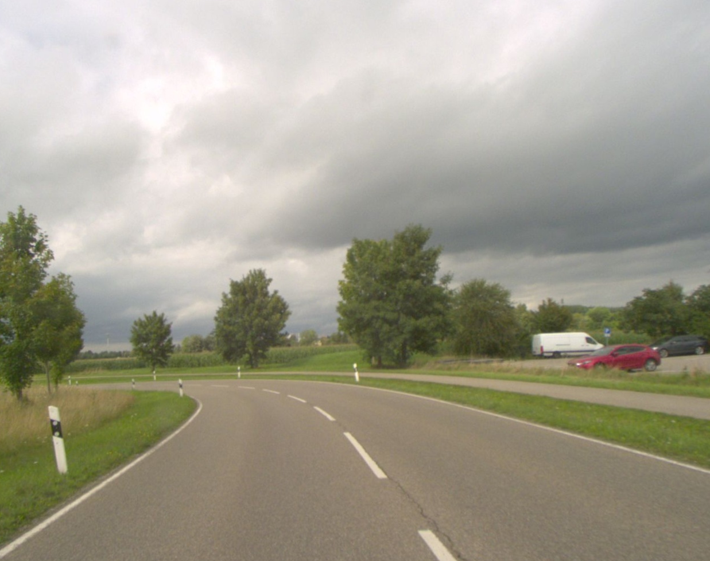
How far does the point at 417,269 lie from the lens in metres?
40.7

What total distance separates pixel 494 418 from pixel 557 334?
152ft

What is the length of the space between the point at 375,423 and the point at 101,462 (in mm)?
6210

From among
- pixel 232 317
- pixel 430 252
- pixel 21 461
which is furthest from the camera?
pixel 232 317

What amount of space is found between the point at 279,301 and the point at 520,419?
151 ft

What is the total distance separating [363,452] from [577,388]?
13.7 metres

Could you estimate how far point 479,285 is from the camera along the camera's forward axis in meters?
52.9

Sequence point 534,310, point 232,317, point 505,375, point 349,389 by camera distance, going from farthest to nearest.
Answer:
point 534,310
point 232,317
point 505,375
point 349,389

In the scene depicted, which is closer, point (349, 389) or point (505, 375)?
point (349, 389)

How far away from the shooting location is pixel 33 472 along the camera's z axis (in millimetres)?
7750

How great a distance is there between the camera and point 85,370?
71947mm

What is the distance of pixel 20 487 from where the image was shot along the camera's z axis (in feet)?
22.0

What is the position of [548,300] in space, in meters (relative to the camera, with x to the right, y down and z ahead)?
(21.41, 2.60, 62.67)

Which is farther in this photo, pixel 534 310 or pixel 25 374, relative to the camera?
pixel 534 310

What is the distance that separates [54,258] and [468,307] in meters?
39.6

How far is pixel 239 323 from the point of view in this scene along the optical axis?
56844 mm

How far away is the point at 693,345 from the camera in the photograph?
129 ft

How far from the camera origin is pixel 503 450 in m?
8.46

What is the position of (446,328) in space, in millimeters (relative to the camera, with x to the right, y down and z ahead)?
(6798, 3825, 41071)

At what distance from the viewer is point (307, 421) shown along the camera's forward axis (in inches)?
511

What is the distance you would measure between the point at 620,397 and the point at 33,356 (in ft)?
66.2

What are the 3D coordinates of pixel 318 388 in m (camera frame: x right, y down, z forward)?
(-1.83, 5.22, 24.75)

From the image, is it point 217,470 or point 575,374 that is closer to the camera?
point 217,470
